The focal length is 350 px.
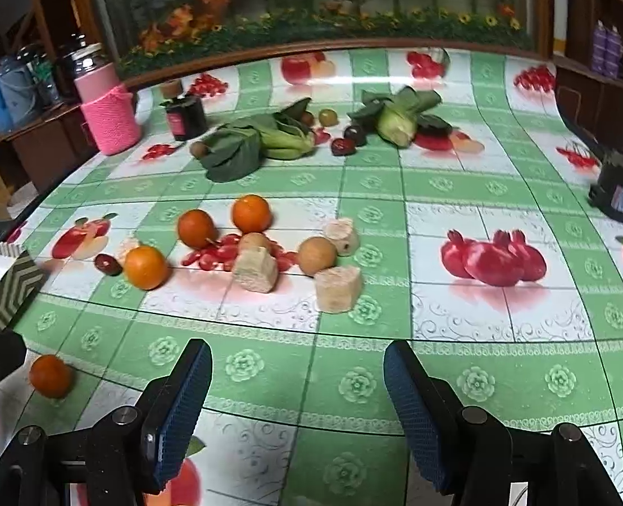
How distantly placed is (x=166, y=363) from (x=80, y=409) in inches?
2.77

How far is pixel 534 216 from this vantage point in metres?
0.268

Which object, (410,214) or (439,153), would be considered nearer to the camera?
(410,214)

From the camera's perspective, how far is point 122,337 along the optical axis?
21.7 cm

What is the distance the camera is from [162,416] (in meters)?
0.070

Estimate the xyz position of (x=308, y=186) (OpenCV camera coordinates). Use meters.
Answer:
(-0.002, -0.064, 0.329)

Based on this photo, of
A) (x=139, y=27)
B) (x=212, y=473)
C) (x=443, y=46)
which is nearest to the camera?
(x=212, y=473)

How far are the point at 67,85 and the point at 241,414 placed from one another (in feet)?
5.327

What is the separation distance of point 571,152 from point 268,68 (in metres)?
0.486

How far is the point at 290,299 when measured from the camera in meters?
0.231

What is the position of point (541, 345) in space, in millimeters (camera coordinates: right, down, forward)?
(147, 57, 180)

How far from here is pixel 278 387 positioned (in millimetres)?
183

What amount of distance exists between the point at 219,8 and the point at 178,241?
3.880 feet

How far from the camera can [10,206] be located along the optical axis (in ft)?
4.656

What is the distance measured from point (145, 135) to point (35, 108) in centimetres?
122.2

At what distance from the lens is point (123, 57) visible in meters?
1.166

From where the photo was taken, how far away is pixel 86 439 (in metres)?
0.060

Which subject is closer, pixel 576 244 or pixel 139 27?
pixel 576 244

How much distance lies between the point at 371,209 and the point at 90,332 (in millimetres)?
251

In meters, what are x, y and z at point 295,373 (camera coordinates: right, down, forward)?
(-0.008, 0.069, 0.189)

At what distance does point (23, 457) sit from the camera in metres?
0.047

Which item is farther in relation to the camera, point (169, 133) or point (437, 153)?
point (169, 133)

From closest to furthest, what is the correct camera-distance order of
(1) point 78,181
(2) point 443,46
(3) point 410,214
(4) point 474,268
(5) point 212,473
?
(5) point 212,473
(4) point 474,268
(3) point 410,214
(1) point 78,181
(2) point 443,46
